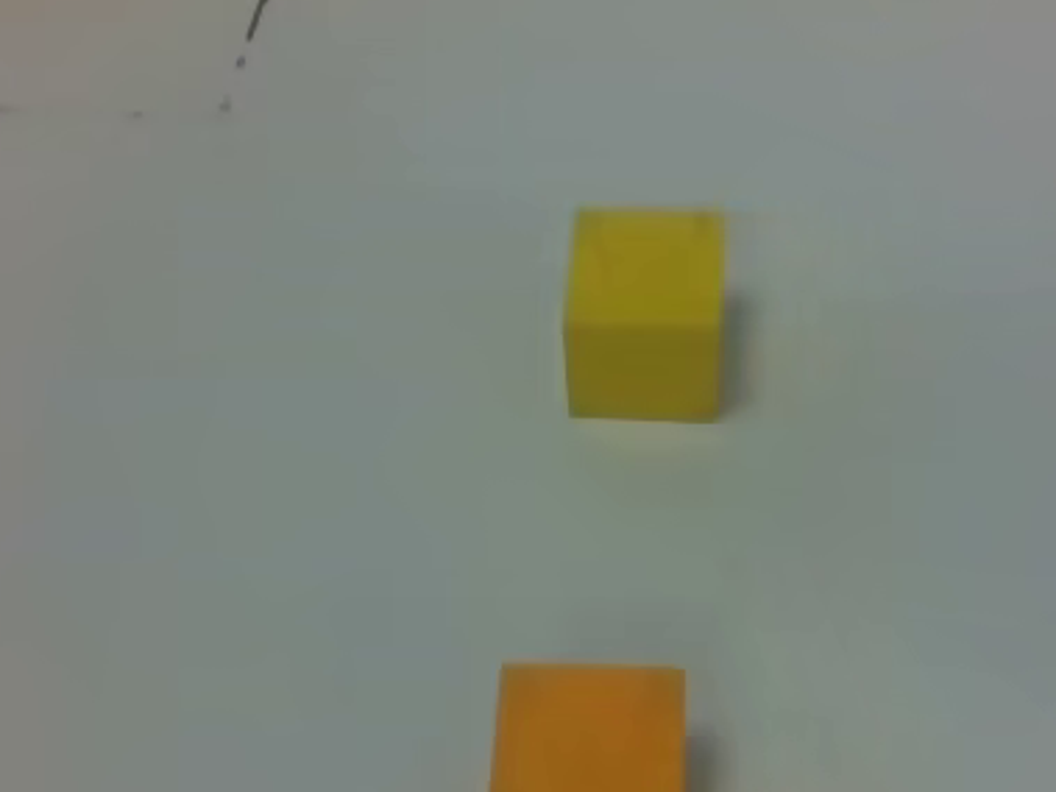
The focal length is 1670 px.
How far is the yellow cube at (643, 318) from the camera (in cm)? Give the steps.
True span ≈ 5.5 cm
Endpoints: (642, 419), (646, 209)
Apparent span = sqrt((646 - 642)^2 + (419 - 209)^2) = 210 px
Depth = focal length * true span / apparent span = 1670 * 5.5 / 210 = 43.7 cm
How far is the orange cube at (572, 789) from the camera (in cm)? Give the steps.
True span ≈ 4.1 cm
Endpoints: (491, 789), (686, 789)
Apparent span = 686 - 491 = 195 px
Depth = focal length * true span / apparent span = 1670 * 4.1 / 195 = 35.1 cm
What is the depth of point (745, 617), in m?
0.412
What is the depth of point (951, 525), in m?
0.424
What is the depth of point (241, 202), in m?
0.514
